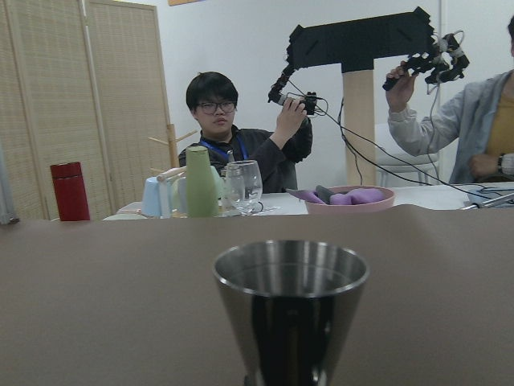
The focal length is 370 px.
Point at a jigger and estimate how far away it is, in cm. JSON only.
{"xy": [302, 323], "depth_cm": 13.7}
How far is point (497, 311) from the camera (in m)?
0.32
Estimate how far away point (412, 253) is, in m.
0.46
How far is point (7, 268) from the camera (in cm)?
55.3
